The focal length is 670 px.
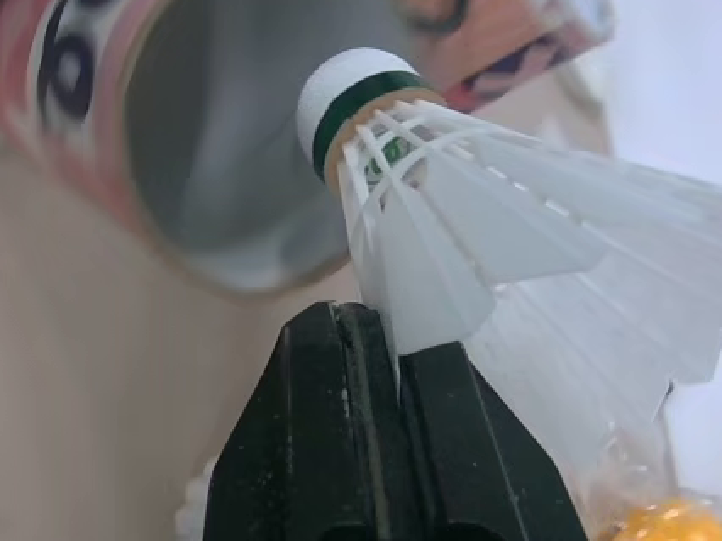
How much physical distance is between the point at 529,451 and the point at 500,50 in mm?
254

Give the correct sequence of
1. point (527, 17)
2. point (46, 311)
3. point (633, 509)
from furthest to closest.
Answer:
point (633, 509) → point (527, 17) → point (46, 311)

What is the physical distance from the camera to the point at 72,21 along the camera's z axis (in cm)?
12.8

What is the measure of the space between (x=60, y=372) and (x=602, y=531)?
0.384 m

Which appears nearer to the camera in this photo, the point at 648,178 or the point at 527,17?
the point at 648,178

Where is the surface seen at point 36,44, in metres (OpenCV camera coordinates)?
(-0.069, -0.048, 0.134)

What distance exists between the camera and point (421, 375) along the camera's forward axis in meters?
0.069

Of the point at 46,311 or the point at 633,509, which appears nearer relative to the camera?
the point at 46,311

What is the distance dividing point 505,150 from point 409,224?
0.071 ft

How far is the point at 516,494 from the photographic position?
0.061m

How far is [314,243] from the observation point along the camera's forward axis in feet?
0.447

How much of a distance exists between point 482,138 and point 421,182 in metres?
0.013

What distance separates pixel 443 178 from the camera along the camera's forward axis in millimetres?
94

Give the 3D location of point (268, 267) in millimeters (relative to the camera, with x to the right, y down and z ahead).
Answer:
(-19, -1, 135)

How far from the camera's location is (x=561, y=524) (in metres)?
0.060

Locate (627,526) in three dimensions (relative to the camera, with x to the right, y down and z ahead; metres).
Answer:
(0.175, 0.169, 0.452)

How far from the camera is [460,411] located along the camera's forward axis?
0.217ft

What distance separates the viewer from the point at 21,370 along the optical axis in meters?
0.195

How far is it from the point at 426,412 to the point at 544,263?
0.031 meters

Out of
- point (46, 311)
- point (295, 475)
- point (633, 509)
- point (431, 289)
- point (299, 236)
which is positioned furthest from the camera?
point (633, 509)

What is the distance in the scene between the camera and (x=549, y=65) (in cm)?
30.3

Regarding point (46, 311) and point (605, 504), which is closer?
point (46, 311)

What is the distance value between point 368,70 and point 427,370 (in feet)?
0.221
